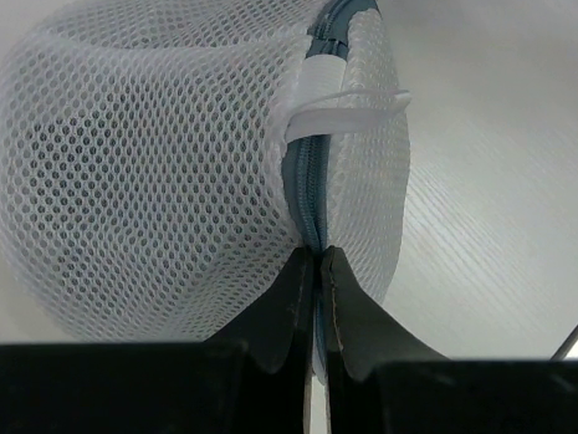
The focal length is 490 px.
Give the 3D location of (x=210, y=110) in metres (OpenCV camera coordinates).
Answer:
(-0.024, -0.033, 0.149)

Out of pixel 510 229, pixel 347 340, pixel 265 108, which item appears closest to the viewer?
pixel 347 340

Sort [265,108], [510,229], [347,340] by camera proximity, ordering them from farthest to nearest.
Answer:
[510,229] → [265,108] → [347,340]

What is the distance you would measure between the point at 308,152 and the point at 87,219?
84mm

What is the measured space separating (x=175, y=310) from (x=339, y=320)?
97 millimetres

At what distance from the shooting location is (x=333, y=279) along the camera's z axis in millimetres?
114

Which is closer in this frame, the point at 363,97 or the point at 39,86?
the point at 363,97

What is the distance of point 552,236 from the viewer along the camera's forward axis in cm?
31.8

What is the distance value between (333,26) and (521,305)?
23.9 centimetres

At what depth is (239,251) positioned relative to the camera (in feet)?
0.50

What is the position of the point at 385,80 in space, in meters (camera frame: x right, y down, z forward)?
(0.032, -0.045, 0.158)

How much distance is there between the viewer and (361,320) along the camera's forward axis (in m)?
0.09

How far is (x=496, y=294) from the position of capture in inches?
12.19

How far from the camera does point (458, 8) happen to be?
0.33 metres

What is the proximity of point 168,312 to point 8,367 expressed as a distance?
0.14 metres

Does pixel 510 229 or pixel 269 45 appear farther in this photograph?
pixel 510 229

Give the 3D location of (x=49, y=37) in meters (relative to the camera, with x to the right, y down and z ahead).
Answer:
(-0.086, -0.064, 0.175)

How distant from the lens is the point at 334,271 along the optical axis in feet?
0.39

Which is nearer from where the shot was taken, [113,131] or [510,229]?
[113,131]

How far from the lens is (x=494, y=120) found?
32.3 centimetres

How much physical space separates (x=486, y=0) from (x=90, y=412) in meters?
0.38

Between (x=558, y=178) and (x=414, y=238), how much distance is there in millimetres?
114

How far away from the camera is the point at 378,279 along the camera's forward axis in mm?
188
